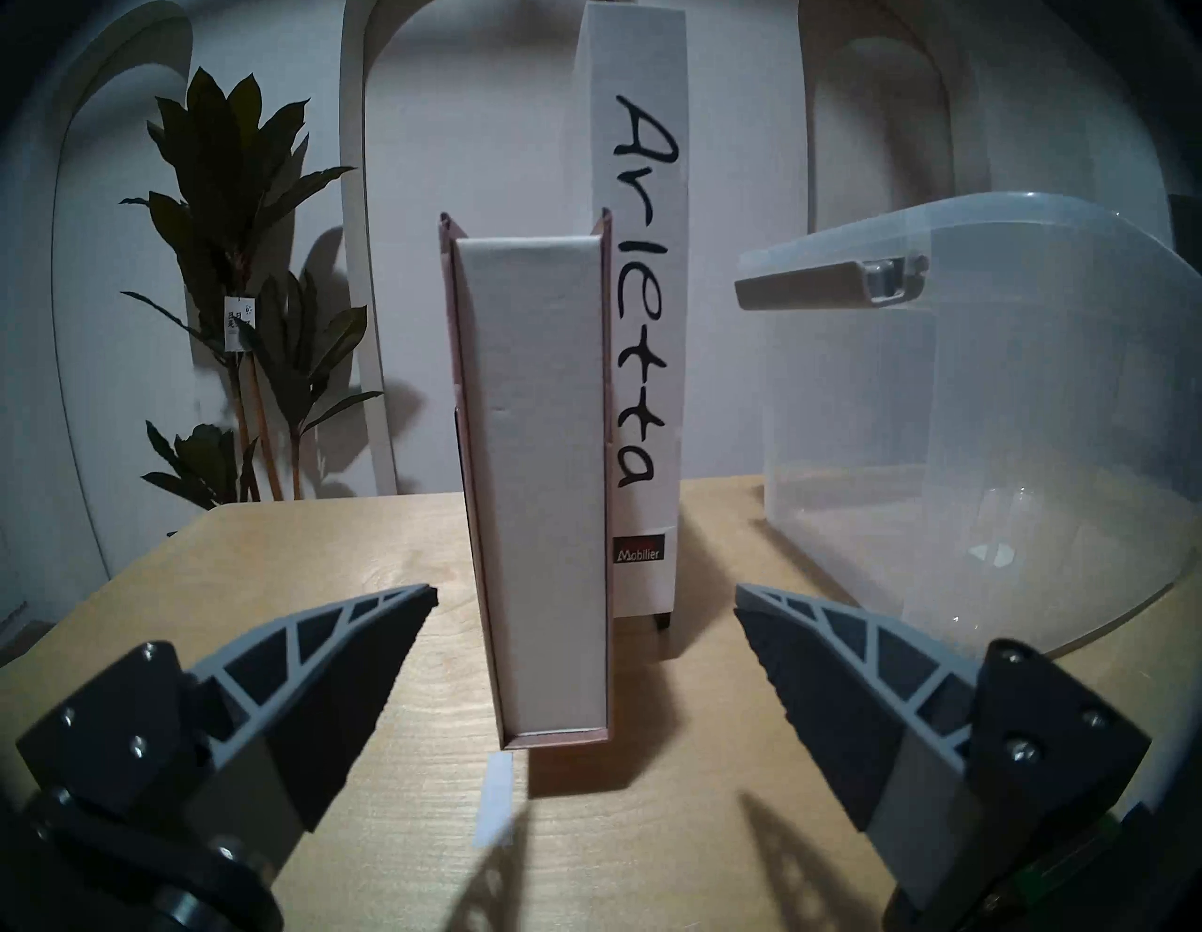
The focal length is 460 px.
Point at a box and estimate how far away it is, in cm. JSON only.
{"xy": [527, 302], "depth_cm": 11.4}
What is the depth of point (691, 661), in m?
0.244
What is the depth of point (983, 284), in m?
0.153
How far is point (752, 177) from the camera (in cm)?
120.5
